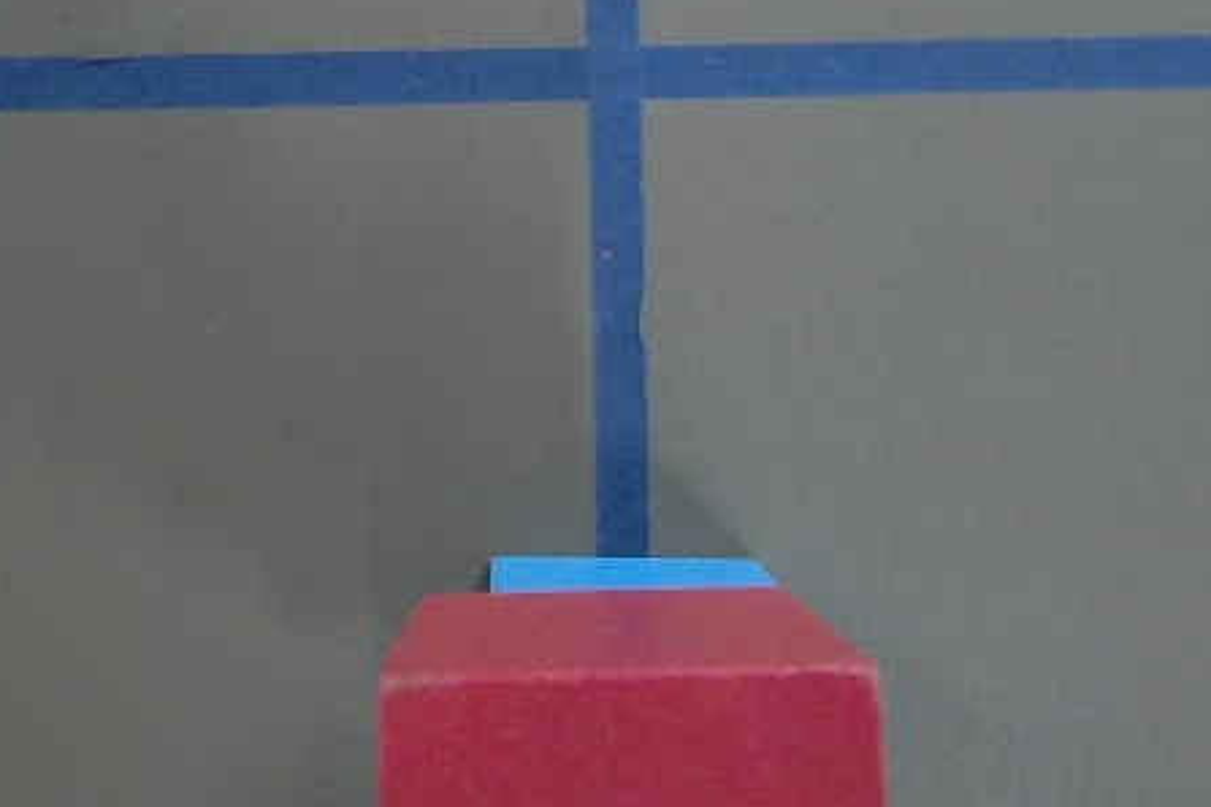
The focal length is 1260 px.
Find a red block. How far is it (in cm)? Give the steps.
Location: (667, 740)
Edge pixels: (383, 743), (881, 743)
Span in pixels = 881 - 383 = 498 px
Real span ≈ 5.5 cm
Distance = focal length × real span / span in pixels = 1260 × 5.5 / 498 = 13.9 cm
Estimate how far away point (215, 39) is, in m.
0.234
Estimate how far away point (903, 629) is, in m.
0.236
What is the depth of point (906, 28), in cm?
23.6
